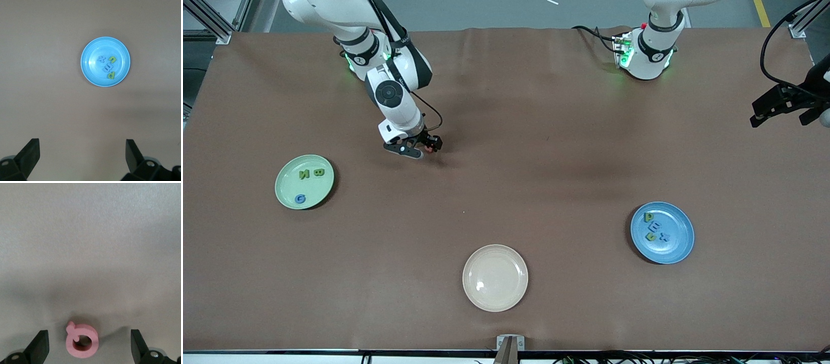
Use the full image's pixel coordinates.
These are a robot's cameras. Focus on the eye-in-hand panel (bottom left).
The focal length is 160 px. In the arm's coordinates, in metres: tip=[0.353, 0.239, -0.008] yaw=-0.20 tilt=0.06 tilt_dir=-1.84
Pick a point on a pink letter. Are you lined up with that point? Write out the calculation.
Pink letter: at (82, 340)
Going straight down, the gripper lands at: (89, 334)
Error right in the picture ≈ -0.007 m
Error up in the picture ≈ -0.006 m
Picture right, in the arm's axes = (cos(yaw), sin(yaw)) = (cos(-0.20), sin(-0.20)) = (0.980, -0.199)
Picture up, in the arm's axes = (-sin(yaw), cos(yaw)) = (0.199, 0.980)
Move = error right * picture right + error up * picture up = -0.007 * (0.980, -0.199) + (-0.006) * (0.199, 0.980) = (-0.008, -0.004) m
New position = tip + move = (0.353, 0.239) + (-0.008, -0.004) = (0.345, 0.235) m
Length of the move = sqrt((-0.008)^2 + (-0.004)^2) = 0.009 m
Lined up (within 0.02 m)? 0.009 < 0.02, so yes
